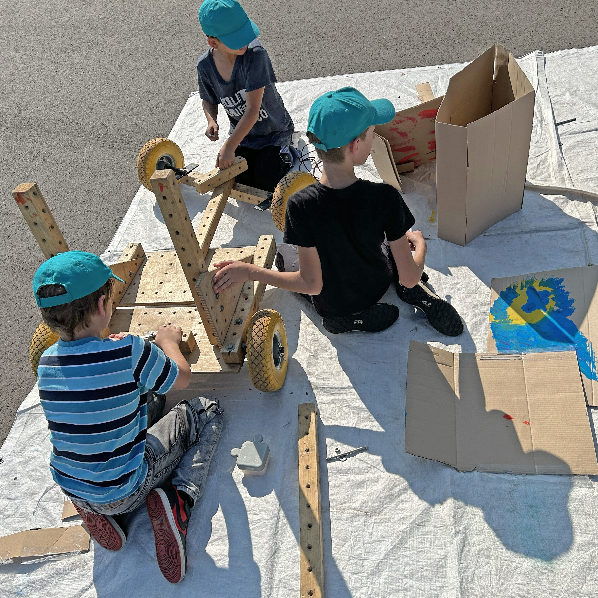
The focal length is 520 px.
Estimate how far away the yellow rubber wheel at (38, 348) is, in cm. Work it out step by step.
Edges: (58, 334), (34, 375)
Physical size ~ 22.3 cm
Size in pixels = sqrt((58 - 34)**2 + (375 - 334)**2) = 48 px
Depth = focal length * physical size / size in pixels = 520 * 22.3 / 48 = 241.6 cm
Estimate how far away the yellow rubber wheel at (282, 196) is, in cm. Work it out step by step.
Edges: (310, 173), (275, 225)
Physical size ~ 34.2 cm
Size in pixels = sqrt((310 - 275)**2 + (225 - 173)**2) = 63 px
Depth = focal length * physical size / size in pixels = 520 * 34.2 / 63 = 282.3 cm
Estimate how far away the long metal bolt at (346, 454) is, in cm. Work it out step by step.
Edges: (325, 459), (367, 447)
Physical size ~ 18.0 cm
Size in pixels = sqrt((367 - 325)**2 + (459 - 447)**2) = 44 px
Depth = focal length * physical size / size in pixels = 520 * 18.0 / 44 = 212.7 cm
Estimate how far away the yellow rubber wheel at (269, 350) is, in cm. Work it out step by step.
Edges: (267, 309), (266, 391)
Physical size ~ 35.8 cm
Size in pixels = sqrt((267 - 266)**2 + (391 - 309)**2) = 82 px
Depth = focal length * physical size / size in pixels = 520 * 35.8 / 82 = 227.0 cm
